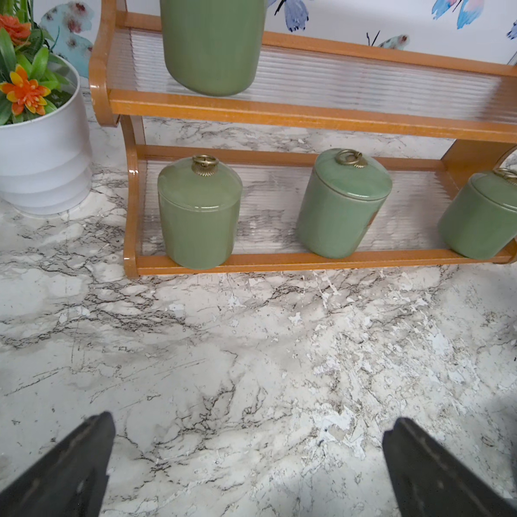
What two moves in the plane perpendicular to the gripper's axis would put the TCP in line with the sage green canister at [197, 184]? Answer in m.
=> Go 0.041 meters to the left and 0.033 meters up.
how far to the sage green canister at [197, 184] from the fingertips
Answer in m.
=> I'd put it at 0.191 meters.
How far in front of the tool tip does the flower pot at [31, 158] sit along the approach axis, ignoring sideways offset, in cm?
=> 21.0 centimeters along the approach axis.
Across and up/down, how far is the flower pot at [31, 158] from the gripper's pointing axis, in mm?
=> The in-plane displacement from the gripper axis to the flower pot at [31, 158] amounts to 193 millimeters to the left and 49 millimeters up.
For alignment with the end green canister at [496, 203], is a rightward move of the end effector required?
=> yep
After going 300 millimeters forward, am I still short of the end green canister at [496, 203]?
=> nope
